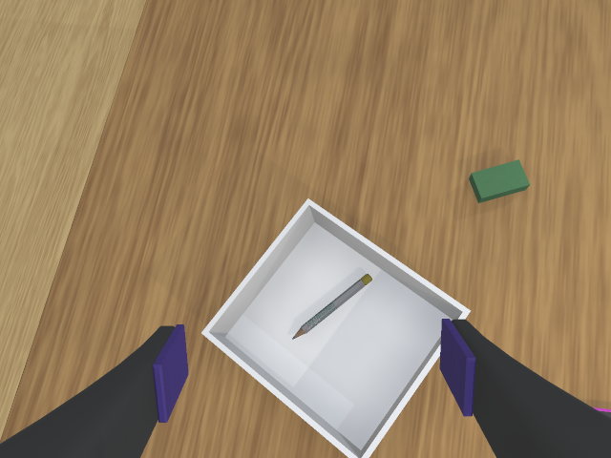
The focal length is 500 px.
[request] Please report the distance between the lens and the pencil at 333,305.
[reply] Its depth is about 0.441 meters.
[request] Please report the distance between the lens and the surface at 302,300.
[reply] Its depth is about 0.453 meters.
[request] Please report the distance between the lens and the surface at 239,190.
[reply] Its depth is about 0.496 meters.
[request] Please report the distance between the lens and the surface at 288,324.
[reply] Its depth is about 0.448 meters.
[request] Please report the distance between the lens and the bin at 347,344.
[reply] Its depth is about 0.437 meters.
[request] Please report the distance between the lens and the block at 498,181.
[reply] Its depth is about 0.453 meters.
